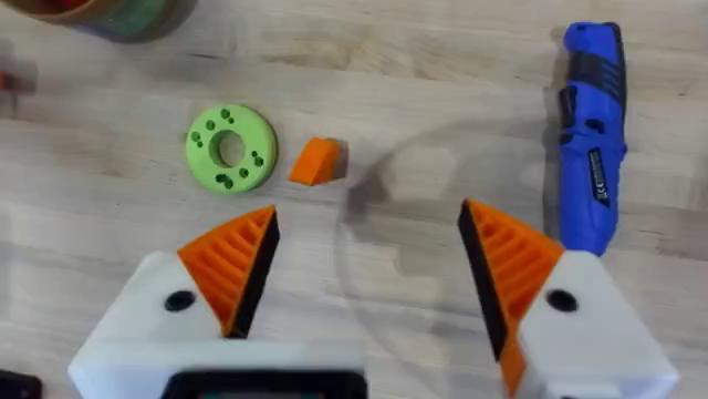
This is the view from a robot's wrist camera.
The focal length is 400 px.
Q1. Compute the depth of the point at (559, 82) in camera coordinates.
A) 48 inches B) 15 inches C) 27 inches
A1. B) 15 inches

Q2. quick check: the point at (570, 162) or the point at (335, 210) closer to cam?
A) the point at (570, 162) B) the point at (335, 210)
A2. A) the point at (570, 162)

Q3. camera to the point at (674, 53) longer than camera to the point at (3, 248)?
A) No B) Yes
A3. A) No

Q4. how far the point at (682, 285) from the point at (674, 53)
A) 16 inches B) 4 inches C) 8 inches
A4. C) 8 inches

